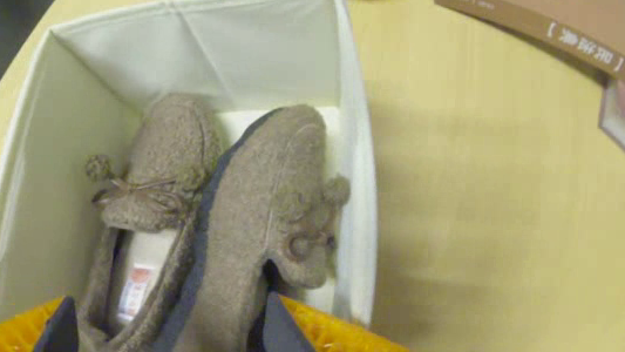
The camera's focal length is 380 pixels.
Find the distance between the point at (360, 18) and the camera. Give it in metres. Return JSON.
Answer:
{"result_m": 0.394}
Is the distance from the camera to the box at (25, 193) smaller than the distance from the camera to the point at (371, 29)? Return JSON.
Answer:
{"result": true}
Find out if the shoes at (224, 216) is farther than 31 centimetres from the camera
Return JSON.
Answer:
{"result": false}
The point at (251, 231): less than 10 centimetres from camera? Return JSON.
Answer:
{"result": false}
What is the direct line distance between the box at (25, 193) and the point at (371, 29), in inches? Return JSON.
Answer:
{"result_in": 14.5}
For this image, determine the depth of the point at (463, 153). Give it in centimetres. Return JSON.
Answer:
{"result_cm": 33.9}
